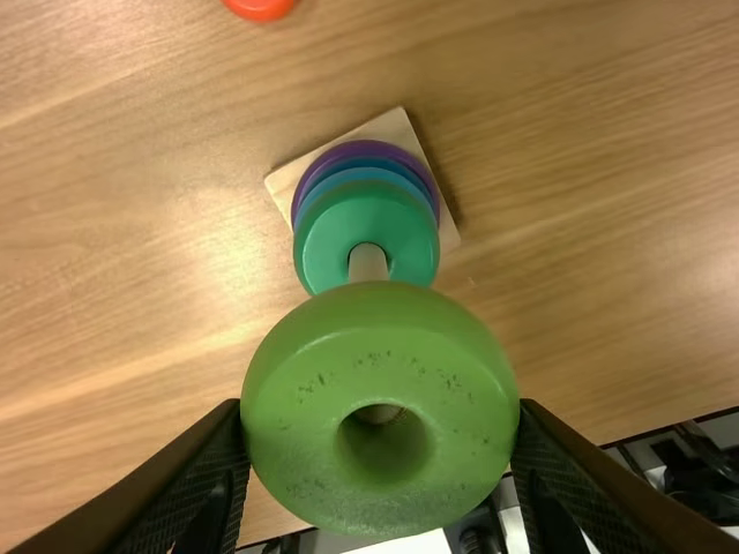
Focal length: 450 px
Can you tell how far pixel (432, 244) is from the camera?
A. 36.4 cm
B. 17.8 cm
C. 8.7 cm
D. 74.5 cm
B. 17.8 cm
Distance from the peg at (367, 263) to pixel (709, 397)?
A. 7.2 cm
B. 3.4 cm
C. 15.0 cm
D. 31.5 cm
D. 31.5 cm
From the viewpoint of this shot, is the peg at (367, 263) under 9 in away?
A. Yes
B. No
A. Yes
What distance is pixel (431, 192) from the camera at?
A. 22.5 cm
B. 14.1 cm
A. 22.5 cm
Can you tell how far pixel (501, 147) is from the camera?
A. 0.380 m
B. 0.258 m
B. 0.258 m
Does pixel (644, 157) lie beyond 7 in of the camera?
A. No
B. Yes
B. Yes
